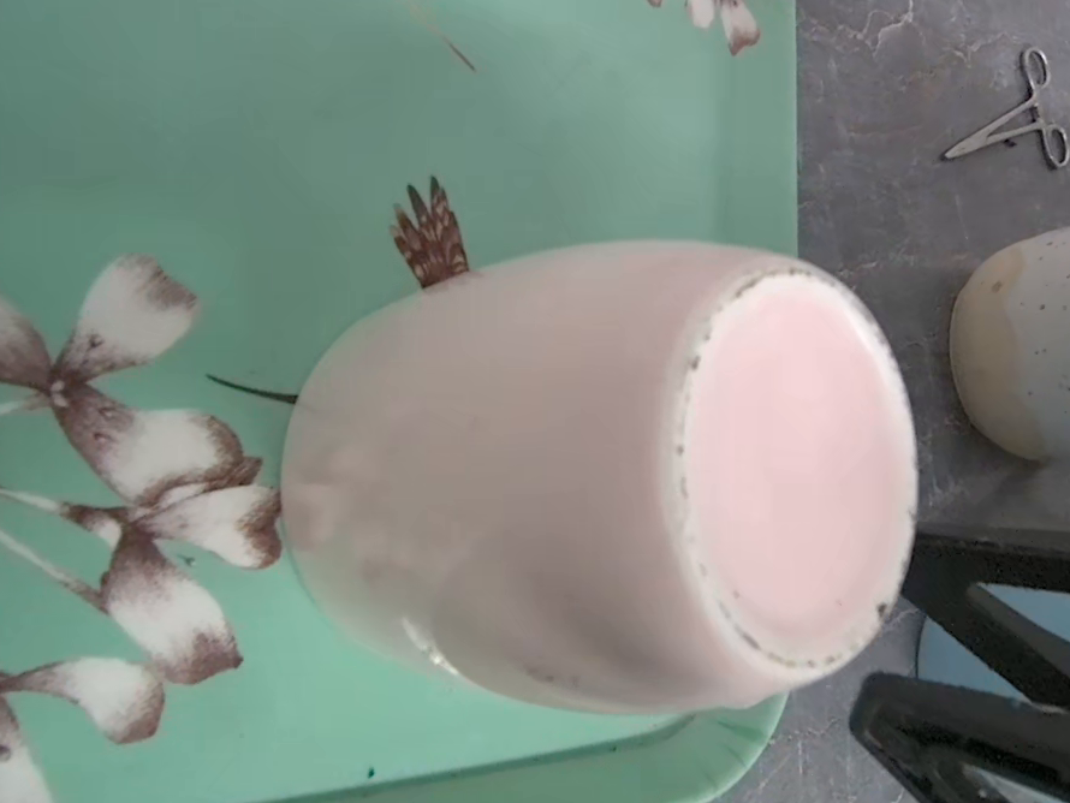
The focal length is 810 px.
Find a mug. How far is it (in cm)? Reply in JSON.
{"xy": [600, 453], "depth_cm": 9.9}
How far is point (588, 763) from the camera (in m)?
0.20
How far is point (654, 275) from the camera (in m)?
0.11
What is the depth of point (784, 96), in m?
0.26
